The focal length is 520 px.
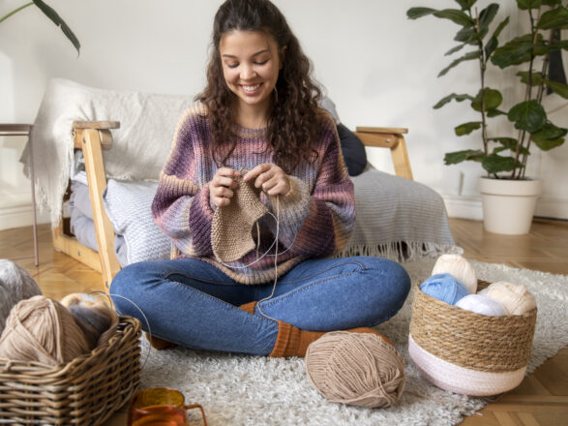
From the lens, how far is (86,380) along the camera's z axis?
0.74 m

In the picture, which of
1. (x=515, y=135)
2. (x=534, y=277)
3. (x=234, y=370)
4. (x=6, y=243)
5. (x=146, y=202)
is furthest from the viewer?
(x=515, y=135)

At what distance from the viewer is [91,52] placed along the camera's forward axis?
2.41 m

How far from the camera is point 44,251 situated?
1991mm

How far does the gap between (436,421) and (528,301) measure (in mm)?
261

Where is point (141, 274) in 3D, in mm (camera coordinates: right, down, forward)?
(-281, 121, 1017)

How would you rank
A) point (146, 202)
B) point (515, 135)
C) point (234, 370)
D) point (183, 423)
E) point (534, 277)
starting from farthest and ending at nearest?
point (515, 135) → point (534, 277) → point (146, 202) → point (234, 370) → point (183, 423)

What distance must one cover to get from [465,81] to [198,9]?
4.73 feet

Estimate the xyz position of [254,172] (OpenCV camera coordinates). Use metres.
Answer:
(-0.05, -0.07, 0.96)

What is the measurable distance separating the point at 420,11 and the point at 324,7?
0.63 metres

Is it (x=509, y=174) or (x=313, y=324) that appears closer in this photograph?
(x=313, y=324)

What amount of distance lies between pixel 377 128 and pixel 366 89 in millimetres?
783

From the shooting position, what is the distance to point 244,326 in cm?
101

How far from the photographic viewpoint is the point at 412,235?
1826 millimetres

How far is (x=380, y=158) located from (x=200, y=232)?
2.08 meters

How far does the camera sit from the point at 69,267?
1.77m

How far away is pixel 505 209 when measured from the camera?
244 cm

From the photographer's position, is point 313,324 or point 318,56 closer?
point 313,324

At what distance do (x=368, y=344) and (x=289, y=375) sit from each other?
18 centimetres

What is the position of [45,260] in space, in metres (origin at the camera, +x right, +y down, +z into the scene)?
(-0.86, 0.17, 1.85)

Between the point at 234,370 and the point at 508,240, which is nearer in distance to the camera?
the point at 234,370

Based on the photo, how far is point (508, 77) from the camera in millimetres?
2714

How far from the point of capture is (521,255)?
81.0 inches
